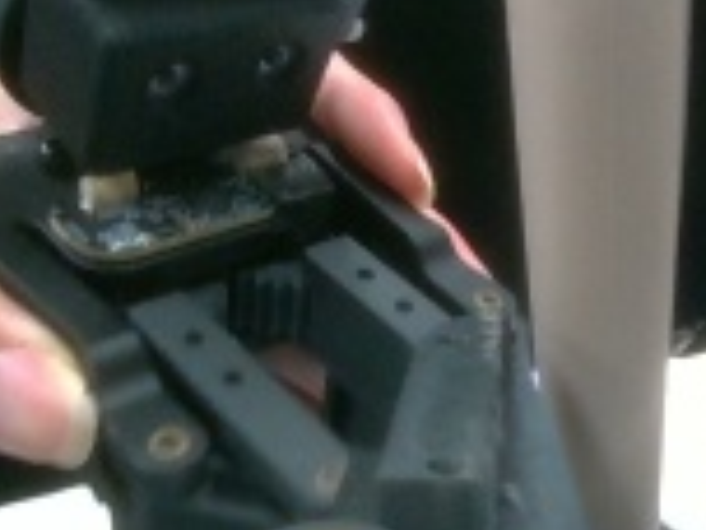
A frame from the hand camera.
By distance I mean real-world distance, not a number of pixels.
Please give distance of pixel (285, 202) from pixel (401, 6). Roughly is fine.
Roughly 86 cm.
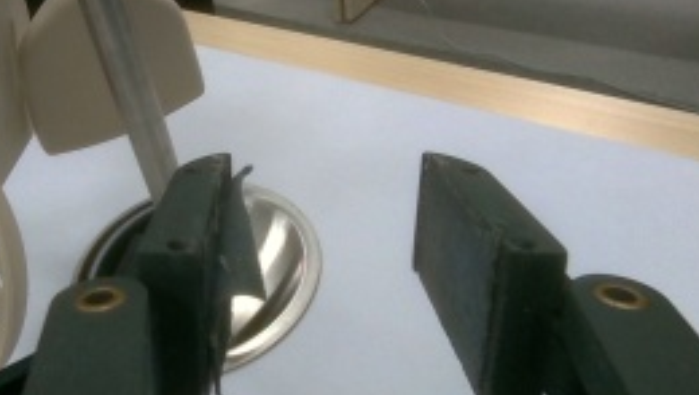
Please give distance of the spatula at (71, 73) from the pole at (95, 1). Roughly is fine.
Roughly 7 cm.
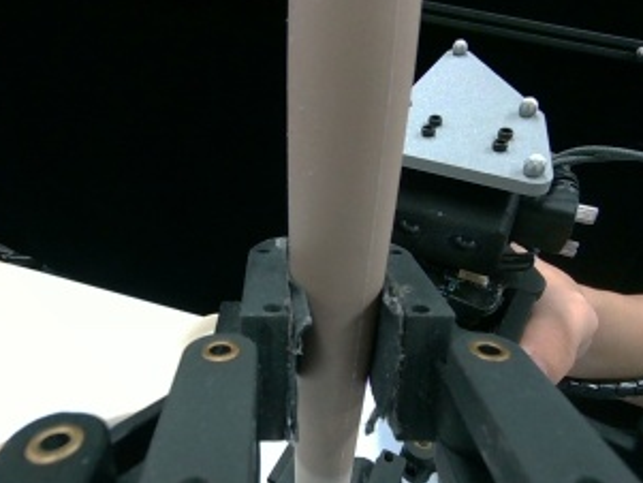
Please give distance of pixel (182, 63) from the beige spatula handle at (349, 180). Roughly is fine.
Roughly 109 cm.
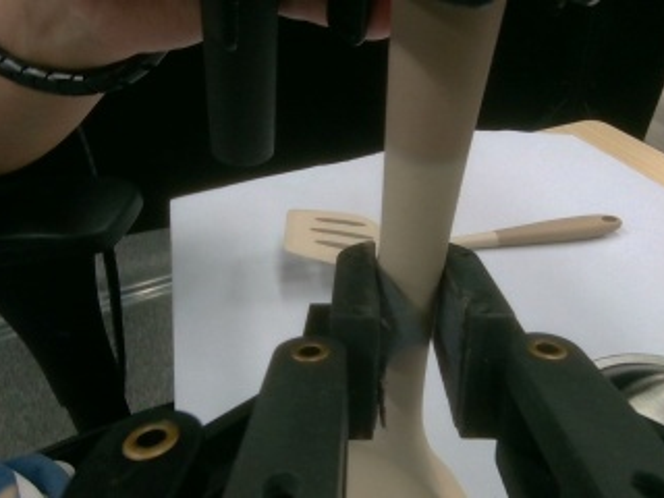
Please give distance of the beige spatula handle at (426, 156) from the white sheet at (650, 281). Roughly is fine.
Roughly 37 cm.
